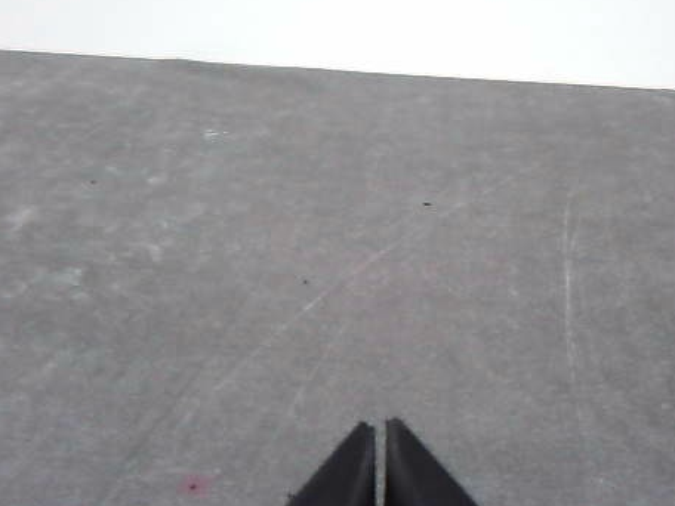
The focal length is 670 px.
Pixel 401,250 is how far from the camera?
1: 84 centimeters
2: 40 centimeters
Answer: 2
Pixel 509,213 is how far from the camera?
1: 9 centimeters
2: 26 centimeters
3: 44 centimeters
4: 16 centimeters
Answer: 3
Pixel 431,88 is how far from the camera?
1: 67 centimeters
2: 123 centimeters
Answer: 1
Pixel 14,317 is how far from the camera?
1: 34 centimeters
2: 3 centimeters
3: 7 centimeters
4: 16 centimeters
Answer: 1
Pixel 92,309 is how far from the camera?
1: 34 centimeters
2: 61 centimeters
Answer: 1
Pixel 39,329 is how far from the camera?
1: 33 centimeters
2: 18 centimeters
Answer: 1
Please give distance of pixel 509,213 from pixel 401,250.
1: 18 centimeters
2: 9 centimeters
Answer: 2
the depth at pixel 113,333?
1: 7 centimeters
2: 33 centimeters
3: 3 centimeters
4: 15 centimeters
Answer: 2
